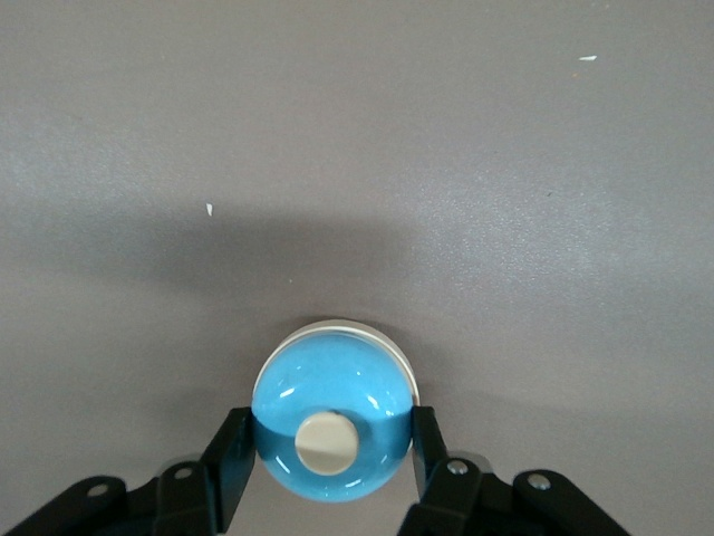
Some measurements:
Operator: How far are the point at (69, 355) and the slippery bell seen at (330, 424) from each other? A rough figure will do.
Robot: The real-world distance between the point at (69, 355) and the slippery bell seen at (330, 424) is approximately 13 centimetres.
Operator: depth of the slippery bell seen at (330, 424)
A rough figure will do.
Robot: From where the picture was taken, the slippery bell seen at (330, 424) is about 13 centimetres away.
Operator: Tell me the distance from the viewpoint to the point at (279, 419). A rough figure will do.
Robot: From where the picture was taken, the point at (279, 419) is about 14 centimetres away.
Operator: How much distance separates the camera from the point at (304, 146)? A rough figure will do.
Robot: The camera sees the point at (304, 146) at a depth of 18 centimetres.
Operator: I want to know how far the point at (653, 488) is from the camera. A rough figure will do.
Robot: The point at (653, 488) lies at roughly 18 centimetres from the camera.
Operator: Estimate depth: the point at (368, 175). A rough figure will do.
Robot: The camera sees the point at (368, 175) at a depth of 18 centimetres.
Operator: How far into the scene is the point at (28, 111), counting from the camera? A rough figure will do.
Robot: The distance between the camera and the point at (28, 111) comes out to 18 centimetres.
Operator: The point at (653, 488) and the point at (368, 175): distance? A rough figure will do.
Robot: The vector from the point at (653, 488) to the point at (368, 175) has a length of 18 centimetres.
